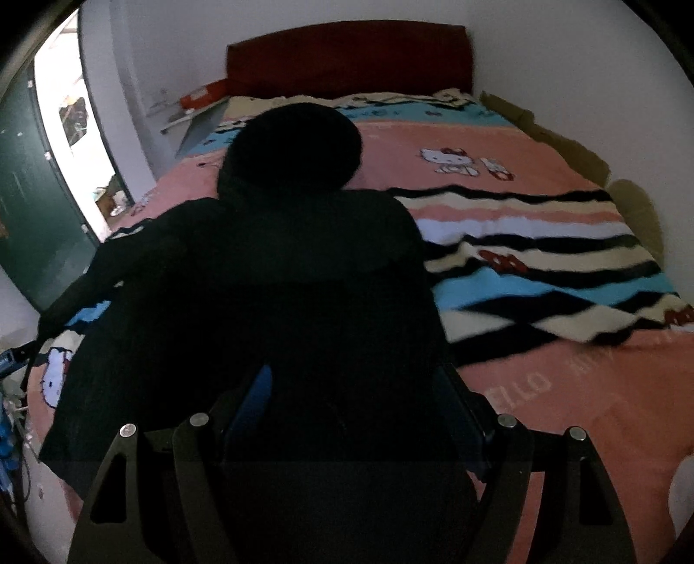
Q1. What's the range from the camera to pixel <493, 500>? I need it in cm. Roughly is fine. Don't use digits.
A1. four centimetres

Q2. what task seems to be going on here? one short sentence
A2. it looks like a dark hooded garment laid out on a bed is being handled, maybe to fold it.

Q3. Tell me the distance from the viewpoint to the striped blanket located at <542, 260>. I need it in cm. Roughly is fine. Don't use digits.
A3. thirty-four centimetres

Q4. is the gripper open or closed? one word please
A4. open

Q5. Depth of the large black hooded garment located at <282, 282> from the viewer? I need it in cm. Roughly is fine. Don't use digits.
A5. thirty centimetres

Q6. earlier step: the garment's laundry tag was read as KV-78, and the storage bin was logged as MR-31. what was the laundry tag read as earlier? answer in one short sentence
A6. the laundry tag was read as KV-78.

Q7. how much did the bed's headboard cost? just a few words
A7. can't tell from the photo

